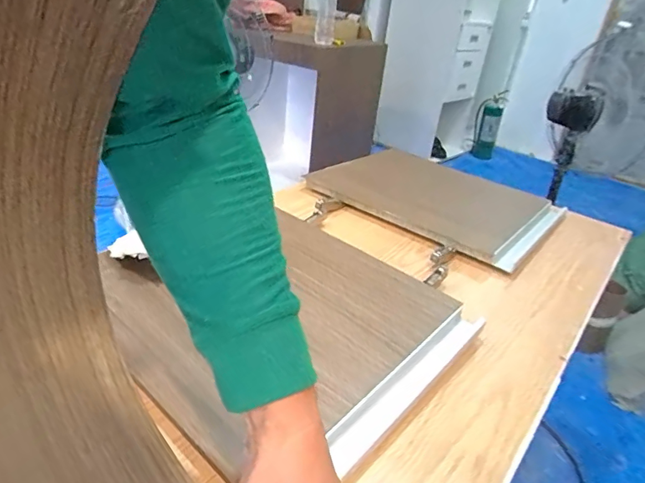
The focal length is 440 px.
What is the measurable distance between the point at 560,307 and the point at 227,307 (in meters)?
0.56

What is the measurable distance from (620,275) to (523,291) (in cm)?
146.7

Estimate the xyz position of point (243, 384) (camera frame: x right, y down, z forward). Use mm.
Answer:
(-51, 92, 285)

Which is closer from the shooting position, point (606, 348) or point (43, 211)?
point (43, 211)

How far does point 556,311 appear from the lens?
656 mm

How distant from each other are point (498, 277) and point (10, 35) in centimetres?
69.5

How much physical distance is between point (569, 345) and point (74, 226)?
59.3 centimetres

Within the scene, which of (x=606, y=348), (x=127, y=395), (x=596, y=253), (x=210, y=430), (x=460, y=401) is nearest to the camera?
(x=127, y=395)

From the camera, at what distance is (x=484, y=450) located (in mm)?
443

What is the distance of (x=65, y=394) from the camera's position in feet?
1.02

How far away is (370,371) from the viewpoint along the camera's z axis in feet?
1.58

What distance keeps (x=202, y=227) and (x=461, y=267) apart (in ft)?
1.86

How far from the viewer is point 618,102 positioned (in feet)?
4.99

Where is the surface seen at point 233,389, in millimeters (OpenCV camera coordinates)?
(-58, 97, 292)

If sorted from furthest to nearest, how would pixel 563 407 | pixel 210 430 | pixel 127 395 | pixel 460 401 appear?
pixel 563 407
pixel 460 401
pixel 210 430
pixel 127 395

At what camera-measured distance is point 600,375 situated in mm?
1457

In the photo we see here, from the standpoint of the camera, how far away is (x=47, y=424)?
29.9 cm

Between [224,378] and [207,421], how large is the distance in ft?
0.48

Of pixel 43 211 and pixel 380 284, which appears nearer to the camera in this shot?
pixel 43 211

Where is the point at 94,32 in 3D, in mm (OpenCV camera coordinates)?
(-108, -99, 210)

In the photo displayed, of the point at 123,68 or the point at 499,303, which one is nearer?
the point at 123,68

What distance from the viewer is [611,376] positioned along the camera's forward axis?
1.44 m

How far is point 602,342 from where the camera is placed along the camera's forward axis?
182.7 centimetres
